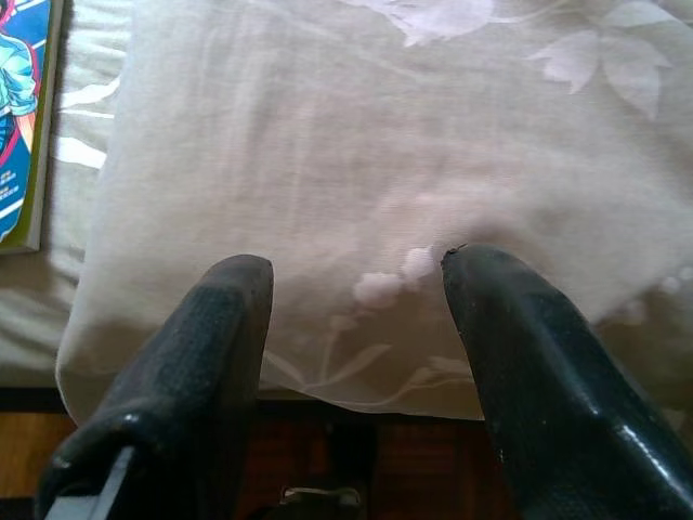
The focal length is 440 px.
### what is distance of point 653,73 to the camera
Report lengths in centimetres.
It's 17.5 cm away.

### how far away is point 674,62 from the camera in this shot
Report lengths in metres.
About 0.175 m.

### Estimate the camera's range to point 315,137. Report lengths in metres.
I'd estimate 0.179 m.

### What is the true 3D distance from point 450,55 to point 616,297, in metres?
Approximately 0.119 m.

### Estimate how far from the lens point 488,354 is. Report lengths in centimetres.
Depth: 8.1 cm.

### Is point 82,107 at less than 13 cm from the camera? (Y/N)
N

